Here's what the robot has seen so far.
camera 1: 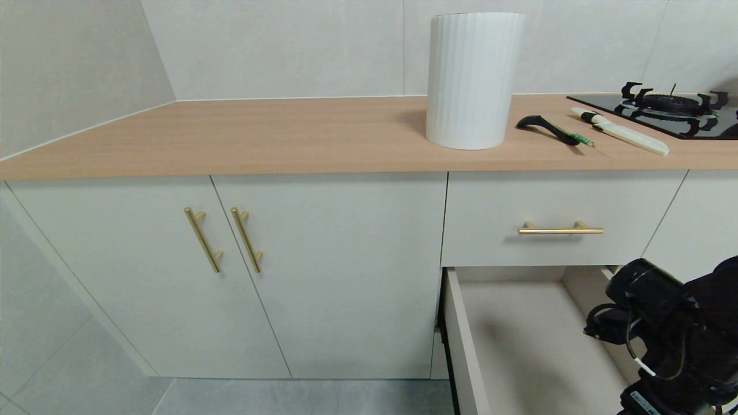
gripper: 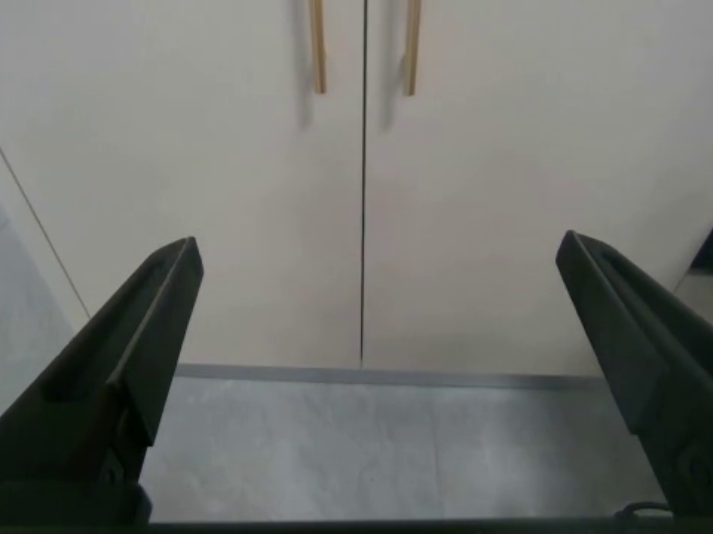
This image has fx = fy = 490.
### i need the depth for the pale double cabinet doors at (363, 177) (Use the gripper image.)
Looks like 0.507 m.

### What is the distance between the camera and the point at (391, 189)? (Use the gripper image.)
Estimated at 0.512 m.

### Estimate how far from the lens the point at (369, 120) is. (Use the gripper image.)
It's roughly 0.462 m from the lens.

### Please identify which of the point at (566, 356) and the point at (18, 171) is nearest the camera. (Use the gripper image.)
Going with the point at (18, 171).

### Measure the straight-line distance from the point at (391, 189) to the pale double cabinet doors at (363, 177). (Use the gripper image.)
roughly 0.033 m

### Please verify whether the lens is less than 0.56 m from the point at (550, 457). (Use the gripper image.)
No.

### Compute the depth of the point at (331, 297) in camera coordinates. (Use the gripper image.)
0.623 m, roughly.

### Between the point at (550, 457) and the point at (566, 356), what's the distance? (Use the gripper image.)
They're about 0.179 m apart.

